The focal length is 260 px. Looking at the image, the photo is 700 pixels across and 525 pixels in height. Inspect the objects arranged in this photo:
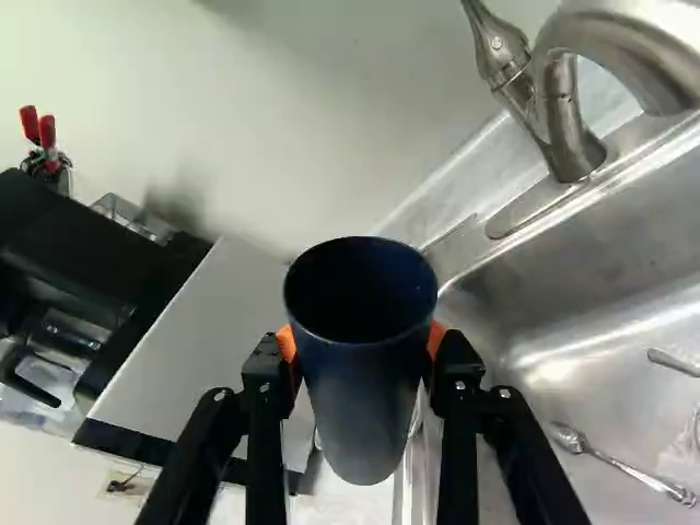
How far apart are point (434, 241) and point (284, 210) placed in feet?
1.024

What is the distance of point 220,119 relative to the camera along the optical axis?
436 millimetres

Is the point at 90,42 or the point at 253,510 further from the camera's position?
the point at 90,42

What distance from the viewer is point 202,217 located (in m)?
0.595

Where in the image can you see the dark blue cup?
(363, 421)

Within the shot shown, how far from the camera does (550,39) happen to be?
0.153m

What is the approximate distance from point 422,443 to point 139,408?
34.9 centimetres

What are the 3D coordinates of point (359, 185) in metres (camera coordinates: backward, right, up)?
(-0.486, -0.001, 0.160)

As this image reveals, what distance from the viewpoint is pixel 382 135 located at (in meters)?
0.419

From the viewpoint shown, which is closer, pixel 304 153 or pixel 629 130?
pixel 629 130

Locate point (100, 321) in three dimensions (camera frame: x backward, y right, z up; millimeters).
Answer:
(-403, -405, -78)

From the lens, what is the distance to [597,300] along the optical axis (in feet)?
1.217

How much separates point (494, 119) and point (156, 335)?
1.865 ft

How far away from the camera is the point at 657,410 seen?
0.997 feet

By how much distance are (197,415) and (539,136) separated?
14.68 inches

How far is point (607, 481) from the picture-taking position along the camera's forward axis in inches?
12.05

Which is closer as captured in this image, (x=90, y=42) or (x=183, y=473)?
(x=183, y=473)

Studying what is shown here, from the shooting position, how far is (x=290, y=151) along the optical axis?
0.459 meters
